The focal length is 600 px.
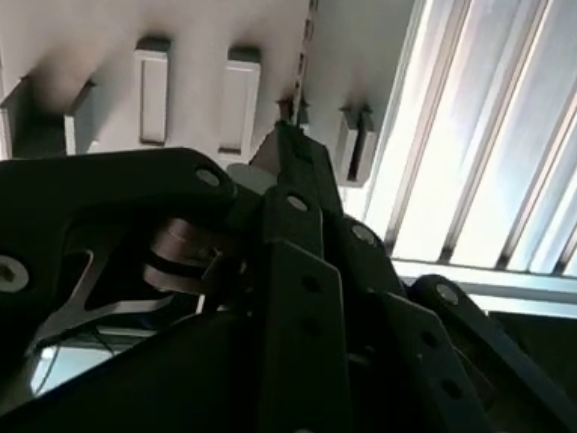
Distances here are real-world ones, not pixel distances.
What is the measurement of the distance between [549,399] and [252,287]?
55 mm

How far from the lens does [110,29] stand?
298 millimetres

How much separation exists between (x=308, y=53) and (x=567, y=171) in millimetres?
175

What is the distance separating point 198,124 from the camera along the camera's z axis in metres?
0.329

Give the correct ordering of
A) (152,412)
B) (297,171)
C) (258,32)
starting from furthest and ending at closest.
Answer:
(258,32)
(297,171)
(152,412)

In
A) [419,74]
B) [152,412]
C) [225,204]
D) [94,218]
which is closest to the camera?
[152,412]

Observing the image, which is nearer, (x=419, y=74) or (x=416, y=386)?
(x=416, y=386)

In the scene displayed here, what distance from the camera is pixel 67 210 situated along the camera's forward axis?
0.088 m

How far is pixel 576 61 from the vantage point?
1.070 ft

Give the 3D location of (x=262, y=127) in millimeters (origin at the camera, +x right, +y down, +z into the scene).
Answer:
(-15, -50, 332)

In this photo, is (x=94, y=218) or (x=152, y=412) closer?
(x=152, y=412)

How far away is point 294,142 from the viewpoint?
0.160m

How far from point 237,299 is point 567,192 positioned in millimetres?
321

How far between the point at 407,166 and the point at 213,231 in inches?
10.35

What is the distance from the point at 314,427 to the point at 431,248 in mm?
337

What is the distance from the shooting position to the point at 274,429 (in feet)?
0.221

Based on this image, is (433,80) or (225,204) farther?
(433,80)

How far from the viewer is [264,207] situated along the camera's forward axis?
0.119m

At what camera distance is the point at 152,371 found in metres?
0.076

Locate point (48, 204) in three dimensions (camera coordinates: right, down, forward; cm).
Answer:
(-3.6, -0.2, 8.8)

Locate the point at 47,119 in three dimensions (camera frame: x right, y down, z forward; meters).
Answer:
(-0.135, -0.054, 0.324)

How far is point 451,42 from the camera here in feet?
1.040

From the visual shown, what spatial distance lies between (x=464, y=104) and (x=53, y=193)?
28.8cm
